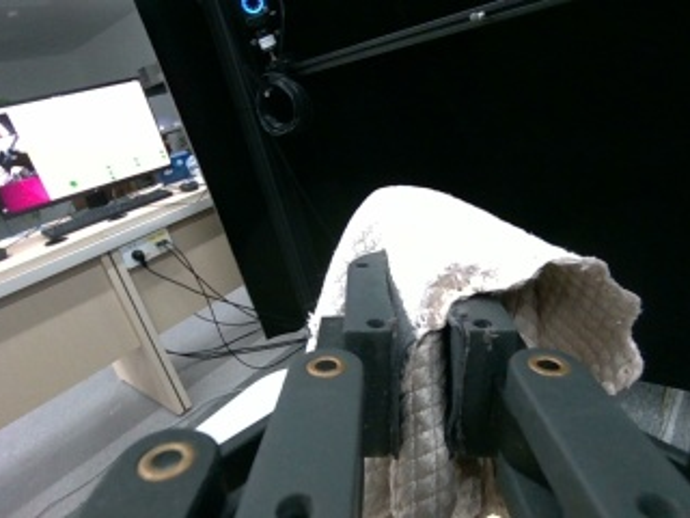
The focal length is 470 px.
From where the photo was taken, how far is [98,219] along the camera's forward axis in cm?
170.0

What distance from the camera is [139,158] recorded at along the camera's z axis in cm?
189.8

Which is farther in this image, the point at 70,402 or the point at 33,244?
the point at 70,402

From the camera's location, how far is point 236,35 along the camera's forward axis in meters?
1.312

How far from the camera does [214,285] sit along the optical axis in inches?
71.79

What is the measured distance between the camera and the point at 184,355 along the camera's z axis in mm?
2187

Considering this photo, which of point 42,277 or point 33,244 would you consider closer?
point 42,277

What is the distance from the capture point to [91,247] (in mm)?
1491

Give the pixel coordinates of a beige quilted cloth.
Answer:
(475, 260)

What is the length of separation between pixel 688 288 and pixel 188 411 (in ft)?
5.476

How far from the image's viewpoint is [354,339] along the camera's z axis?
7.8 centimetres

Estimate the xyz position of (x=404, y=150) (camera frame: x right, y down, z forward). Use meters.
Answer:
(0.157, -0.286, 1.223)

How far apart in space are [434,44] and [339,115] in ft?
1.117

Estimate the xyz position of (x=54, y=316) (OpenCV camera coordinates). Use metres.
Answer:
(-0.880, 0.174, 1.470)

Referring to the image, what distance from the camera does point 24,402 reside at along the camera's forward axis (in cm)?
144.2

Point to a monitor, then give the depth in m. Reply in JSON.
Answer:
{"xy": [67, 141], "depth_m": 1.752}

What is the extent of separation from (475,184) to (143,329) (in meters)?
1.223

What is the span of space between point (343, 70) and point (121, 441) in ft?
5.016

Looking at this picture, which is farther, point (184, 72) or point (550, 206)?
point (184, 72)
